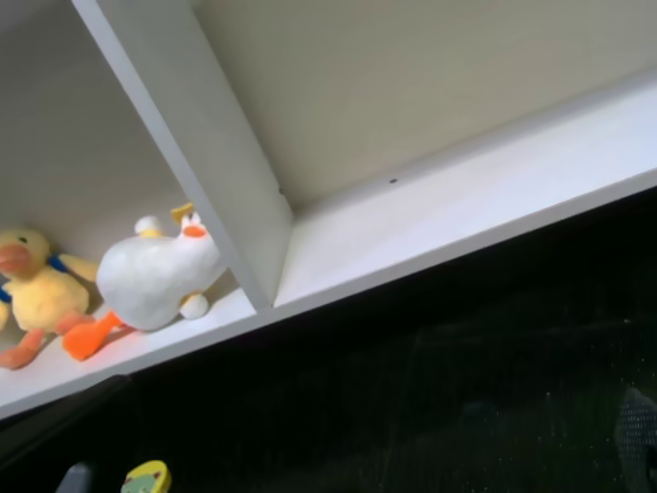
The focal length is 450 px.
### Now find how far the spot at (x=110, y=191) is from the spot at (x=626, y=28).
[A] 2578 mm
[B] 544 mm
[C] 1184 mm
[D] 5613 mm
[B] 544 mm

### Now find how far the spot at (x=8, y=252) is from the spot at (x=519, y=436).
[A] 278 mm
[B] 460 mm
[C] 102 mm
[D] 168 mm
[B] 460 mm

### Now find how far the spot at (x=451, y=223) is from the spot at (x=377, y=173).
[A] 127 mm
[B] 267 mm
[C] 184 mm
[D] 387 mm
[C] 184 mm

